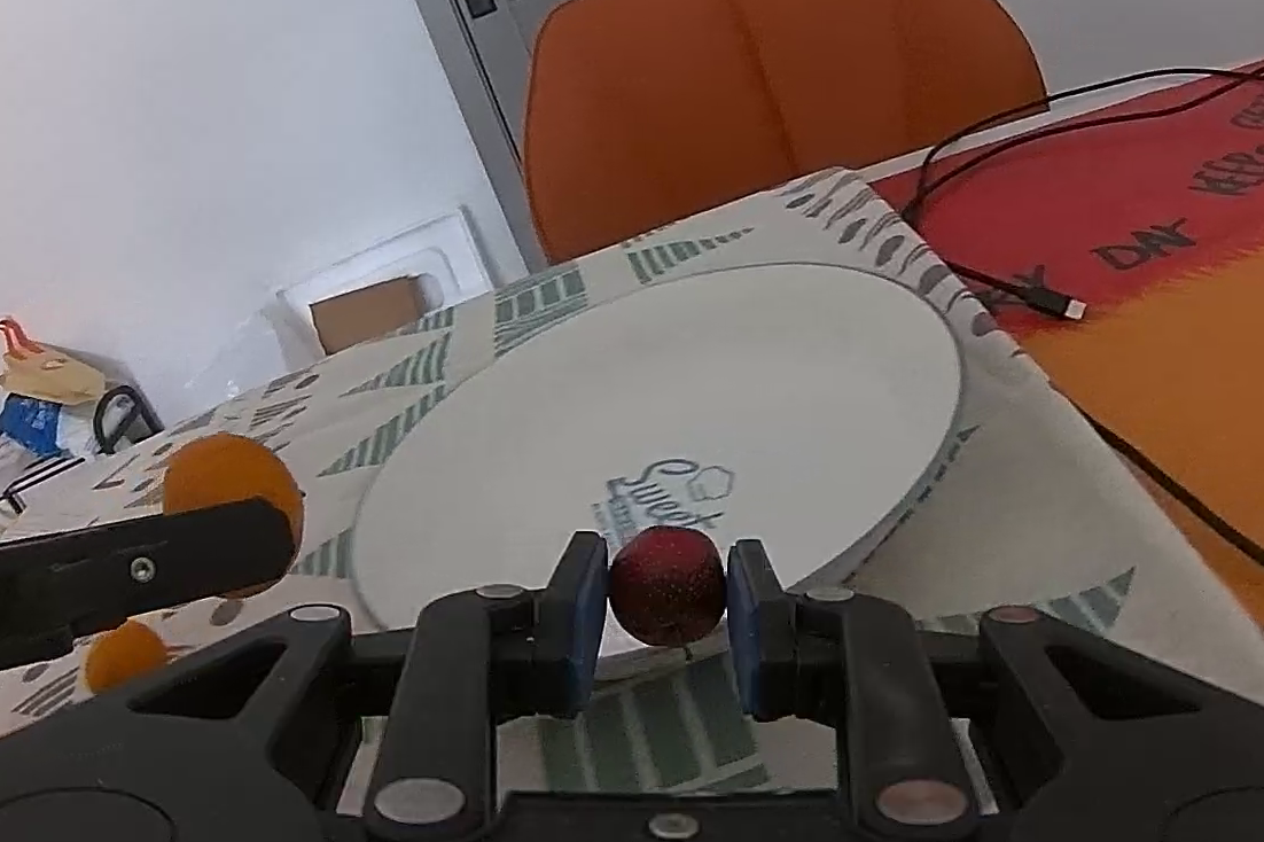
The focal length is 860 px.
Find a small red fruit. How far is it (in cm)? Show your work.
Location: (664, 585)
Edge pixels: (666, 525), (666, 646)
Span in the image = 646 - 525 = 121 px
Actual span: about 1.9 cm
Depth = focal length * actual span / span in the image = 860 * 1.9 / 121 = 13.5 cm
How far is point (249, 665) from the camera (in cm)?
7.9
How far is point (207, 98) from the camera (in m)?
1.53
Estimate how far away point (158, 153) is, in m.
1.56
